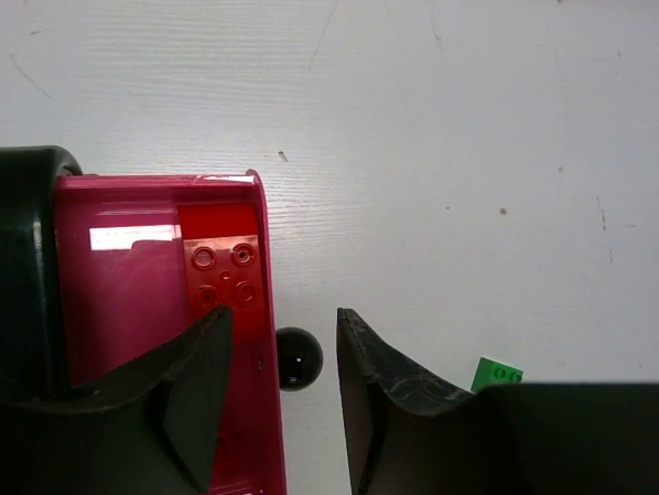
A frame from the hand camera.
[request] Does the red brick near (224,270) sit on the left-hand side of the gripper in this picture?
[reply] yes
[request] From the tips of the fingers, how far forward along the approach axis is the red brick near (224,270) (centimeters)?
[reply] 2.7 cm
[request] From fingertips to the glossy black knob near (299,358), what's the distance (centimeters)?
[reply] 4.7 cm
